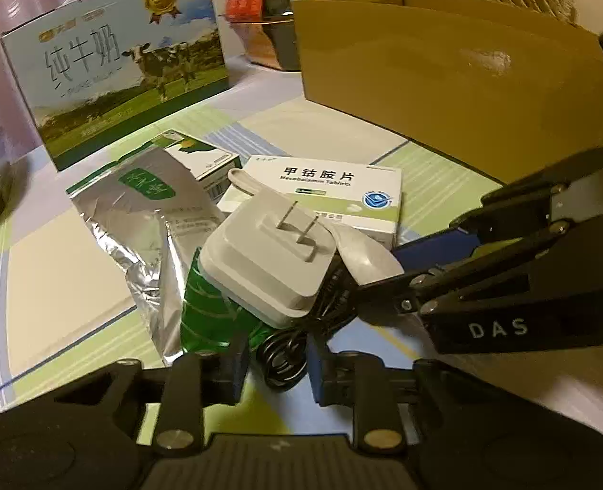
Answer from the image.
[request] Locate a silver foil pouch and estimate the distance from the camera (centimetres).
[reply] 143,215, 19 cm
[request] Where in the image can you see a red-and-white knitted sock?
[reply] The camera can't see the red-and-white knitted sock from here.
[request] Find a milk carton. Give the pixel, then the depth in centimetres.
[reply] 115,77, 36 cm
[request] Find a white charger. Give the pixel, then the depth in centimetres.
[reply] 267,258, 17 cm
